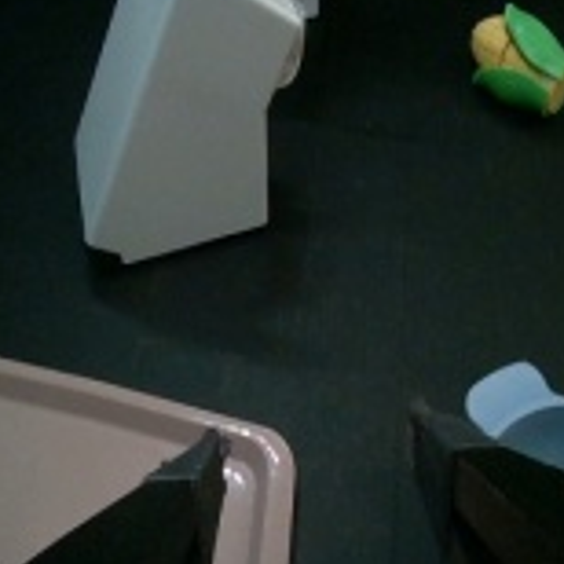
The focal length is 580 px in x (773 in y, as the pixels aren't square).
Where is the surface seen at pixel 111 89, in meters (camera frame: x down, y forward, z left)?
(-0.080, 0.336, 0.095)

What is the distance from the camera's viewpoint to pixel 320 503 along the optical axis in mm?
284

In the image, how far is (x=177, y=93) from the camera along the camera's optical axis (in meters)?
0.305

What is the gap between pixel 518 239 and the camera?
38.0 cm

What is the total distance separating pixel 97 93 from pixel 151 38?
0.286ft

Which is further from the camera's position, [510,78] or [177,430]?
[510,78]

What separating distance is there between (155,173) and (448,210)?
19.5 cm

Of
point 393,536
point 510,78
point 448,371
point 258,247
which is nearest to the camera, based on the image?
point 393,536

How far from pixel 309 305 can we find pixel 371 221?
0.070 m

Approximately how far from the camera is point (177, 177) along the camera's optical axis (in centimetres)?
33.2

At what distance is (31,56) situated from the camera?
47.2 cm

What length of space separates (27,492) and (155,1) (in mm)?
192

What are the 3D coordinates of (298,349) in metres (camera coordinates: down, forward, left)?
(0.030, 0.333, -0.010)

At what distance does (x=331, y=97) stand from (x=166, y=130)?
0.176m

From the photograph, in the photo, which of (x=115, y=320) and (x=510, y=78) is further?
(x=510, y=78)

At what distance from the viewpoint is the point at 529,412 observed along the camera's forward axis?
24.8 cm

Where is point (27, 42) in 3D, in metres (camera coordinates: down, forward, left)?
(-0.143, 0.482, 0.203)

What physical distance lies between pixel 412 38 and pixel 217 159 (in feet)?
0.790

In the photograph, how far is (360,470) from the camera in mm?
294

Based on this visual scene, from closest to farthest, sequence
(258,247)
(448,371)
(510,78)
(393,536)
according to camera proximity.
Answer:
1. (393,536)
2. (448,371)
3. (258,247)
4. (510,78)

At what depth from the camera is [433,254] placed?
371 mm

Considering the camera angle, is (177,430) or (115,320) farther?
(115,320)

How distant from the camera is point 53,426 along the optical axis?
0.983 feet
